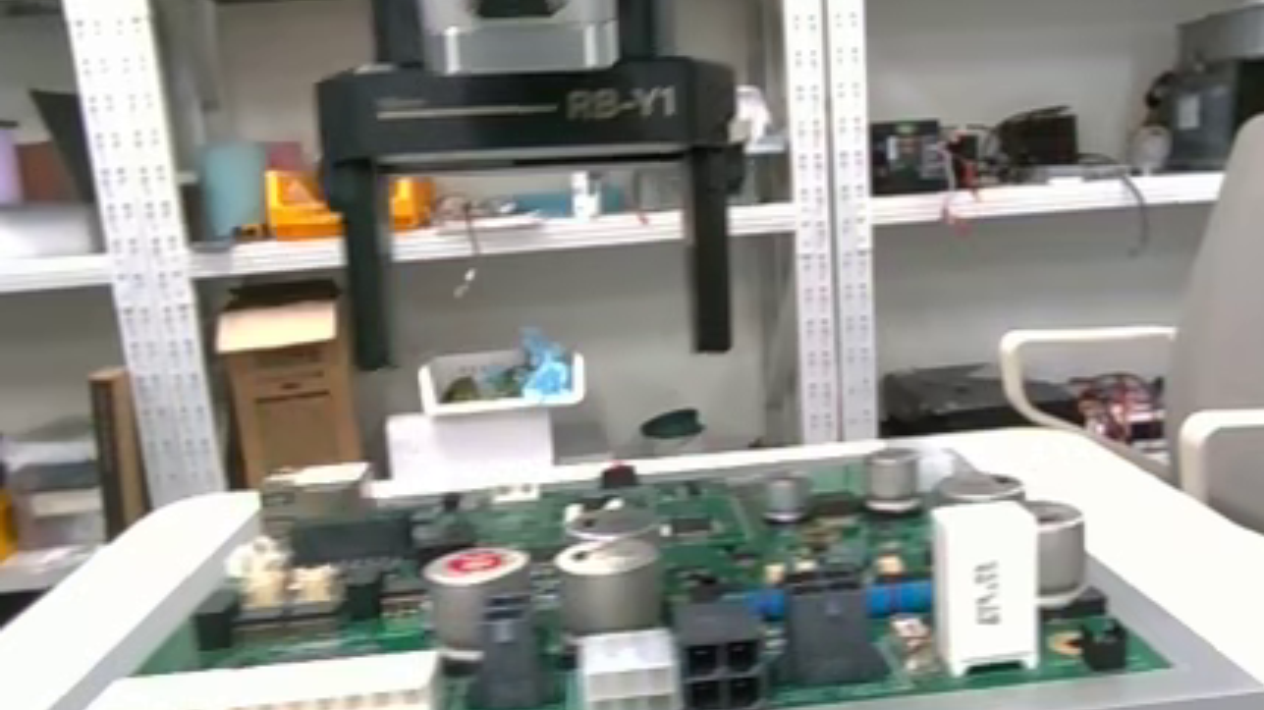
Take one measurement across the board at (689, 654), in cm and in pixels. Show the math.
Physical size ~ 18.2 cm
Opposite edges: (92, 703), (1173, 615)
Size in the image = sqrt((1173 - 92)**2 + (703 - 615)**2) = 1085 px
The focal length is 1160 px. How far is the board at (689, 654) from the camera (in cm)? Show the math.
Distance from the camera = focal length * physical size / size in the image = 1160 * 18.2 / 1085 = 19.5 cm
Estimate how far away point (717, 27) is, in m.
2.583
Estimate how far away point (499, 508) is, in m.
0.302
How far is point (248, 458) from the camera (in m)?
2.369
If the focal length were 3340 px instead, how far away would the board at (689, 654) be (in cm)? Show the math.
Distance from the camera = focal length * physical size / size in the image = 3340 * 18.2 / 1085 = 56.0 cm
